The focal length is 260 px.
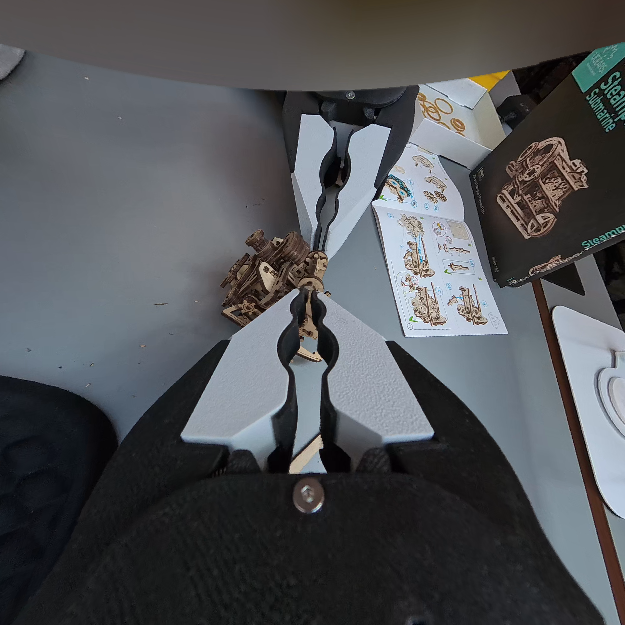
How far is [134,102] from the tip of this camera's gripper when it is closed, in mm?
248

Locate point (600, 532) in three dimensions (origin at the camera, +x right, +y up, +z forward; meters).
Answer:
(0.259, -0.197, 0.235)

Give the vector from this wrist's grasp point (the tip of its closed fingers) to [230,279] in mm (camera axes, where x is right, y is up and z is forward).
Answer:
(-52, 9, 19)

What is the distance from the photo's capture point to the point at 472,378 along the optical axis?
0.825 ft

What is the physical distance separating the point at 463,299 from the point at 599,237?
0.12m

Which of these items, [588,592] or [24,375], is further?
[588,592]

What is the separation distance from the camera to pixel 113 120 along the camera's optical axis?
22.1 centimetres

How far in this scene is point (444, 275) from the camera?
291 millimetres

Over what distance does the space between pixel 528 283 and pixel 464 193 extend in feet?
0.49

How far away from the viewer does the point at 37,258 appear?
16.5 cm

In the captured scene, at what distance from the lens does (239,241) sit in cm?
22.0

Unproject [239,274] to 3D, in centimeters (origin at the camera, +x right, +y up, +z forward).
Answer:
(-4.7, 2.4, 16.7)

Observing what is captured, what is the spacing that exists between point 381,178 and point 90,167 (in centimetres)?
21.7

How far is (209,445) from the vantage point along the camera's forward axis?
0.206 ft

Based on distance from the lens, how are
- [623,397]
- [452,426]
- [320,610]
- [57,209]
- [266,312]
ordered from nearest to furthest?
1. [320,610]
2. [452,426]
3. [266,312]
4. [57,209]
5. [623,397]

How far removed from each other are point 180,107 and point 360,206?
0.21m

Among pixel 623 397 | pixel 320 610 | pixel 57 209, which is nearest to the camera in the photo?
pixel 320 610

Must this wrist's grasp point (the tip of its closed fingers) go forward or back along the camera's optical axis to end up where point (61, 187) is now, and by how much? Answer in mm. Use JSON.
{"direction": "forward", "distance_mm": 33}

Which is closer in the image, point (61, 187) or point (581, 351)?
point (61, 187)

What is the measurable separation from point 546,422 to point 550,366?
0.226 ft

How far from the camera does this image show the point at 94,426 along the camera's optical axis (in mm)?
136

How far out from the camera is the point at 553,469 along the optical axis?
243 mm

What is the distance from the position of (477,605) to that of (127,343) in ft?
0.63

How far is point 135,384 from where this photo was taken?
159 mm

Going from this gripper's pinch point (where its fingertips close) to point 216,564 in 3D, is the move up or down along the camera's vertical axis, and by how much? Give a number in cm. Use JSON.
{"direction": "down", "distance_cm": 5.4}

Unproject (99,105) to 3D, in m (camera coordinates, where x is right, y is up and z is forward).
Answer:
(-0.179, 0.175, 0.221)

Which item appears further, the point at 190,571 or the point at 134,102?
the point at 134,102
